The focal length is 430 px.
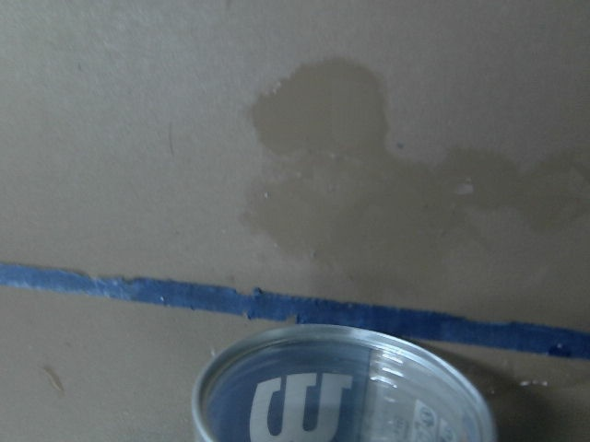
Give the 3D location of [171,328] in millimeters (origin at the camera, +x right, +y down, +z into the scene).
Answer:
(-48, 41, 168)

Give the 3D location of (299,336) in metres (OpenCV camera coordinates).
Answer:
(0.001, 0.041, 0.154)

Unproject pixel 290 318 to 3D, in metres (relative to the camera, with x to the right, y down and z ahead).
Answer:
(-0.002, 0.034, 0.155)

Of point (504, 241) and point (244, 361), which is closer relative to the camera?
point (504, 241)

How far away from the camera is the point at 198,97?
15.0cm

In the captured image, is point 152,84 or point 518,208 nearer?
point 518,208

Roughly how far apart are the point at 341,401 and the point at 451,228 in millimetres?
73

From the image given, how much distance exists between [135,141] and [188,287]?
0.058 meters

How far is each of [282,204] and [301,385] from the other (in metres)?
0.066

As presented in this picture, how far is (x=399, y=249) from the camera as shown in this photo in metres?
0.142

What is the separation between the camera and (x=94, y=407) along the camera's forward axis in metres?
0.184

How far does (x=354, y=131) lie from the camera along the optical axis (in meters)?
0.139

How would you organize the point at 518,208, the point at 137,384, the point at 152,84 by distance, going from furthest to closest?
the point at 137,384, the point at 152,84, the point at 518,208

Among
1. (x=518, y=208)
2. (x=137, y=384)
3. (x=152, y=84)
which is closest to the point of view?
(x=518, y=208)

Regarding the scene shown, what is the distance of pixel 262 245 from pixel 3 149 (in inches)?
4.56

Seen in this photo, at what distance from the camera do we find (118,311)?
17.3 cm

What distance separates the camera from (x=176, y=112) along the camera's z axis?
0.153 meters

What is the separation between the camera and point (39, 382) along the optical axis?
0.621 feet

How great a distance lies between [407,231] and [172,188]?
85 millimetres

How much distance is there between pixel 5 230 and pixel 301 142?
13.4 centimetres

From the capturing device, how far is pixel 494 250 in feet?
0.441

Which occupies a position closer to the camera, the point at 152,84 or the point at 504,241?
the point at 504,241

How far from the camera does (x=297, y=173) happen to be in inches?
5.74
